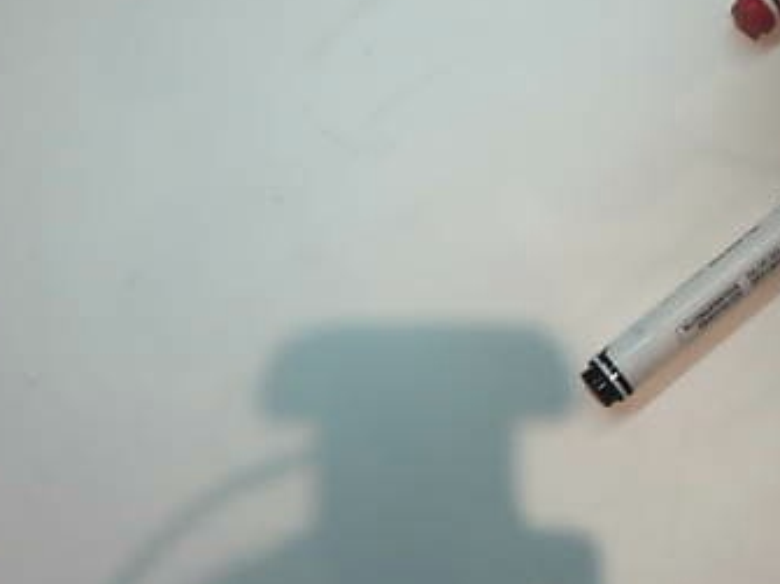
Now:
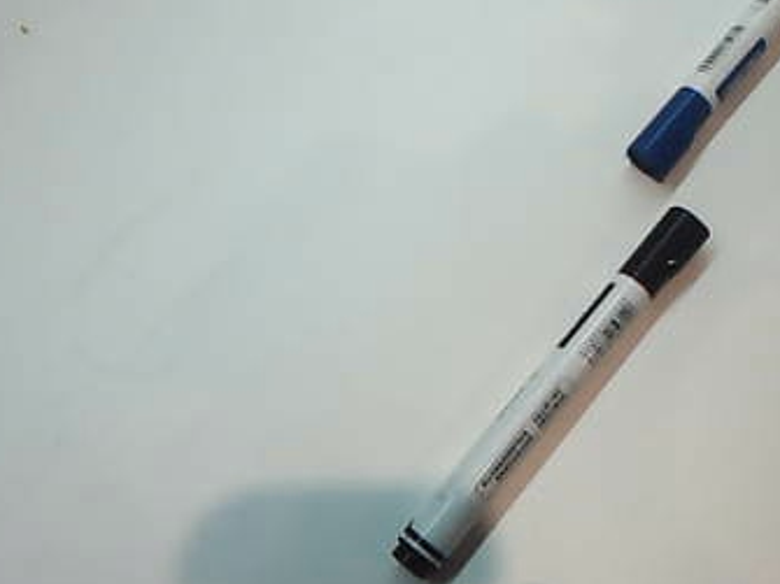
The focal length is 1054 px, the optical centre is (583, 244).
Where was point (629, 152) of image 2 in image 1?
out of view
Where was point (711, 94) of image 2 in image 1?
out of view
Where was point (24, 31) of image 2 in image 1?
out of view
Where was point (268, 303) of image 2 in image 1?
[496, 102]
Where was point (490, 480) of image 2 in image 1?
[692, 325]
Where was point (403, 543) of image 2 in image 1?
[595, 367]
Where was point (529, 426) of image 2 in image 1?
[742, 281]
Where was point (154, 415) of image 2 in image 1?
[370, 190]
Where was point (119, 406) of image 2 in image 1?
[338, 174]
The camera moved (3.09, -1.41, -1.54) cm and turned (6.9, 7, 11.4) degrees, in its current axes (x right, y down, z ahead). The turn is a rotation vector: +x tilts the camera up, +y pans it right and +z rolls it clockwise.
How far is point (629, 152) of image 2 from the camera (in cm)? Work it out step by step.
Match in image 1: out of view, so can't triangulate
Depth: about 36.3 cm
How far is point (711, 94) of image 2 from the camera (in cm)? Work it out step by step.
Match in image 1: out of view, so can't triangulate
Depth: about 36.8 cm
